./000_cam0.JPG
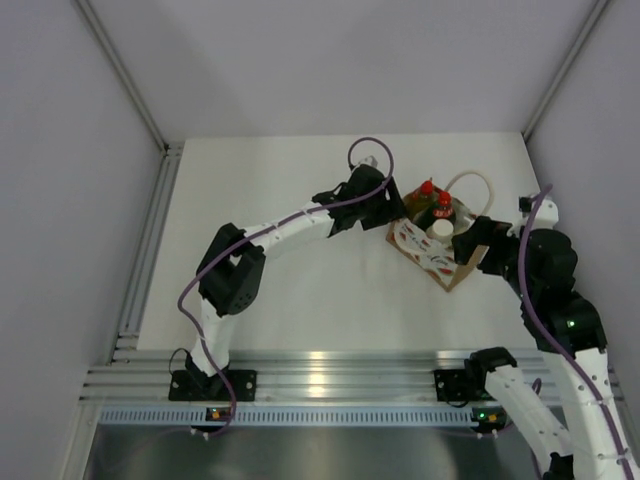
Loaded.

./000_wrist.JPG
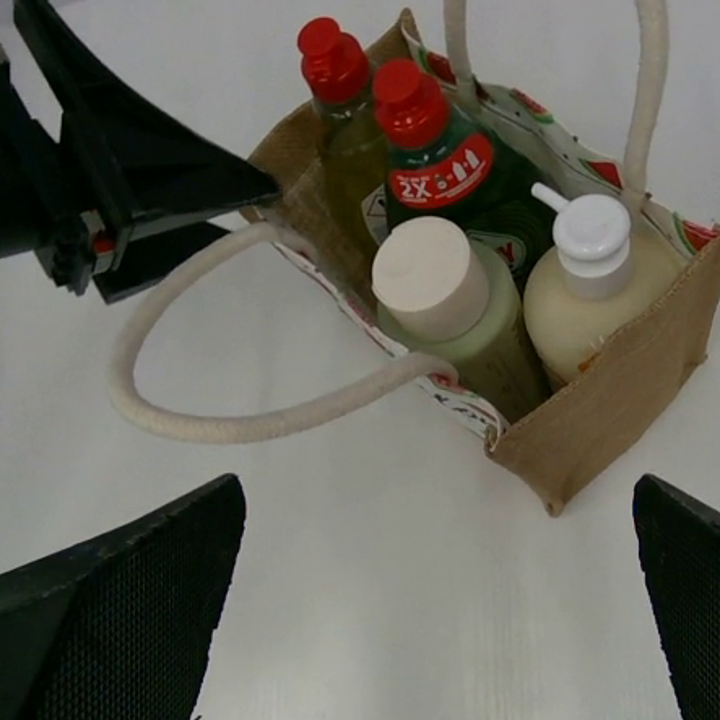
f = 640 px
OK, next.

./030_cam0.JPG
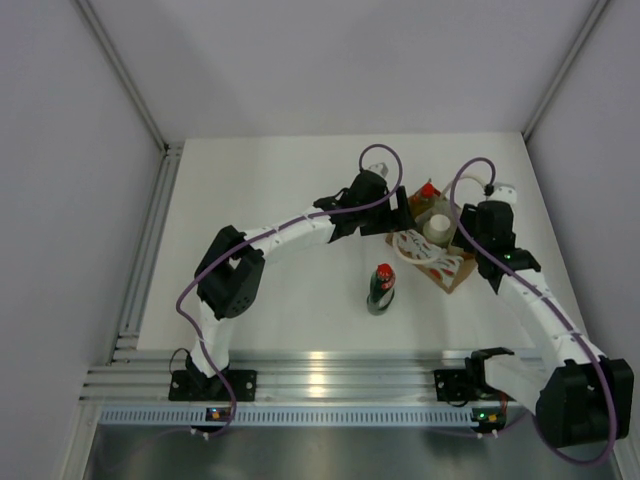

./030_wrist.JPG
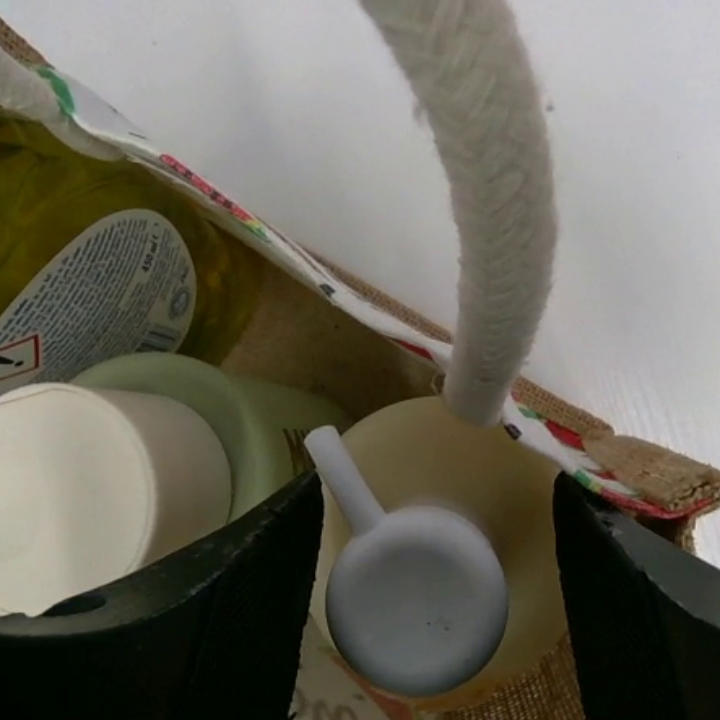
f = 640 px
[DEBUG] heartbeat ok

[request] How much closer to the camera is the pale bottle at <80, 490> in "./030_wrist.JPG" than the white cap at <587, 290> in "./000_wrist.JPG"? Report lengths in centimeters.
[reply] 14
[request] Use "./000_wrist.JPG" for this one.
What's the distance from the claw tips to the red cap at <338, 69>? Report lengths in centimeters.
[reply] 21
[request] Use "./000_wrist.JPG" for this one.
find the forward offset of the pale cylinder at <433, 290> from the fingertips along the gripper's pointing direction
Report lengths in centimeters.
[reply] 13
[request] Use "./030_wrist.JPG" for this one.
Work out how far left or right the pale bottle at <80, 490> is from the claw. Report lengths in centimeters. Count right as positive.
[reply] -7
